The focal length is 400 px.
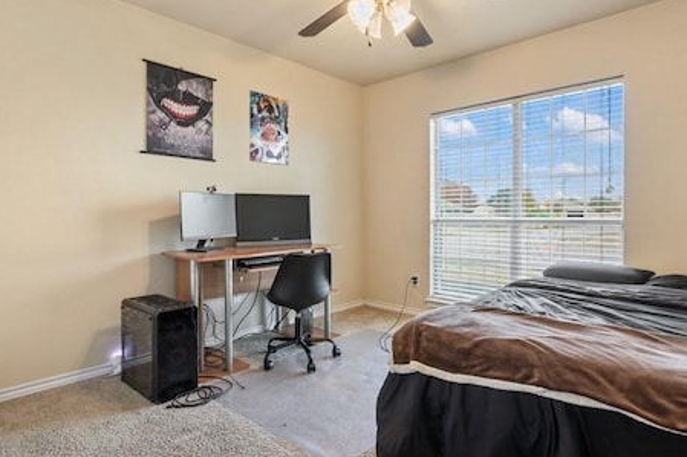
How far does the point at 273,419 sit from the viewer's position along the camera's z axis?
89.5 inches

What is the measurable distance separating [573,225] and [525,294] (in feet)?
4.38

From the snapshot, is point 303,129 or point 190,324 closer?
point 190,324

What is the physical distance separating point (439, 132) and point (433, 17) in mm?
1344

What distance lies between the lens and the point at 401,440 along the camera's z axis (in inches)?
65.1

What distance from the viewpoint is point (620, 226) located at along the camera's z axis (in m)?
2.97

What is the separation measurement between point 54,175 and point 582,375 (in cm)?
313

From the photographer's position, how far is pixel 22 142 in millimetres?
2608

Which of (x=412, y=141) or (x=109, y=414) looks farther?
(x=412, y=141)

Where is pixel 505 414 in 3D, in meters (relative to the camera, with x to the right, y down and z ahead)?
(0.61, 0.69, 1.48)

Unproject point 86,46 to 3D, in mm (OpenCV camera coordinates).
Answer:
(-1738, -1250, 2816)

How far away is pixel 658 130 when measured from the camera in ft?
8.94

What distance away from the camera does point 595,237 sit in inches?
122

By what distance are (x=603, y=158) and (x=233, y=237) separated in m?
3.11

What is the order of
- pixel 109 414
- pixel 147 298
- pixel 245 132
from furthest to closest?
pixel 245 132
pixel 147 298
pixel 109 414

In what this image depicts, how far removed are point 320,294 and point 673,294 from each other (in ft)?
7.26

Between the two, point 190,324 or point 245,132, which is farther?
point 245,132

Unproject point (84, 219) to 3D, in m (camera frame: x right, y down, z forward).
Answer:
(-1.74, -0.07, 2.85)

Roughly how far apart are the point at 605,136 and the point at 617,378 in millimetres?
2461

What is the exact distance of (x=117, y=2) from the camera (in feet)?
9.59

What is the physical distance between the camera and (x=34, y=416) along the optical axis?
2.39 metres

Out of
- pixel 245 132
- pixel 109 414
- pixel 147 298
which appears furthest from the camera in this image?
pixel 245 132

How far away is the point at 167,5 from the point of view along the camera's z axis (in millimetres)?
2961
